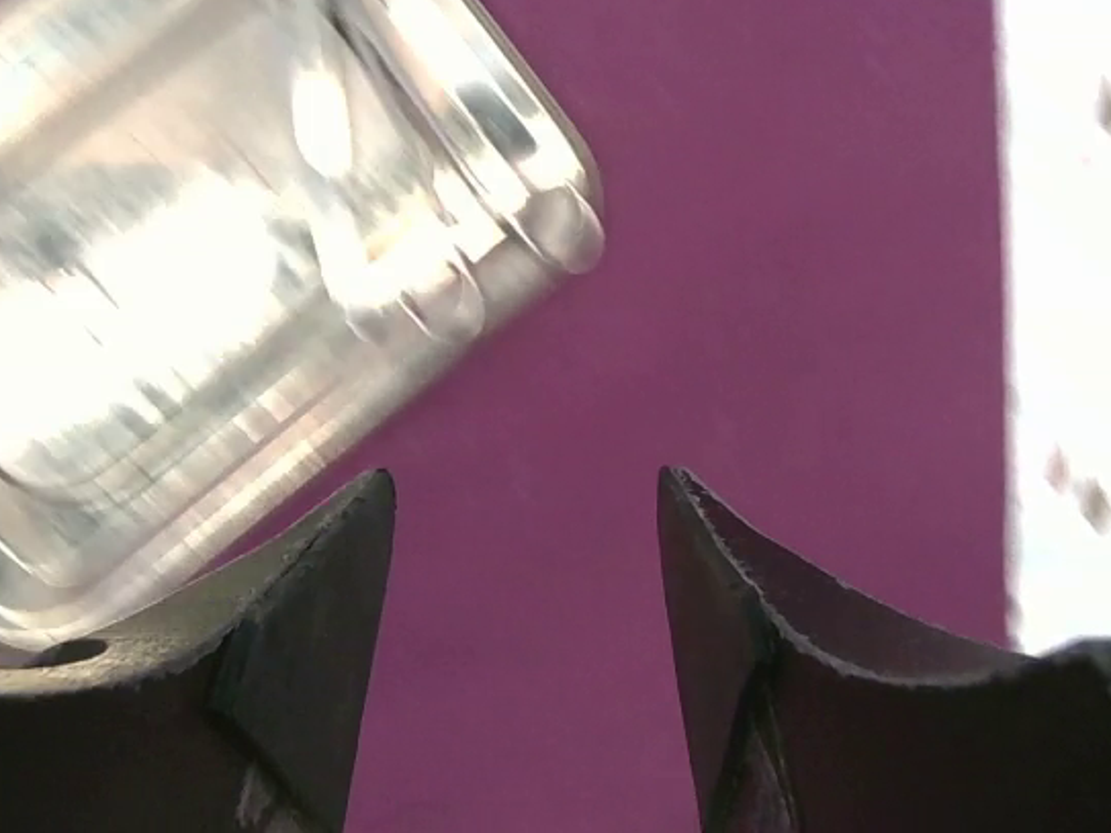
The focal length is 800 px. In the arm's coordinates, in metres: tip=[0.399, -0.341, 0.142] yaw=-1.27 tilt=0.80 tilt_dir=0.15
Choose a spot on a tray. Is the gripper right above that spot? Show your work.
Tray: at (170, 260)
Where the gripper would land: (484, 401)
Gap right in the picture ≈ -0.099 m
Gap up in the picture ≈ 0.045 m
Picture right, in the arm's axes = (cos(yaw), sin(yaw)) = (cos(-1.27), sin(-1.27)) = (0.296, -0.955)
Picture up, in the arm's axes = (-sin(yaw), cos(yaw)) = (0.955, 0.296)
Move = gap right * picture right + gap up * picture up = -0.099 * (0.296, -0.955) + 0.045 * (0.955, 0.296) = (0.014, 0.108) m
Goal = tip + move = (0.399, -0.341) + (0.014, 0.108) = (0.413, -0.233) m
Distance to move = sqrt(0.014^2 + 0.108^2) = 0.109 m
Lined up (within 0.02 m)? 0.109 >= 0.02, so no
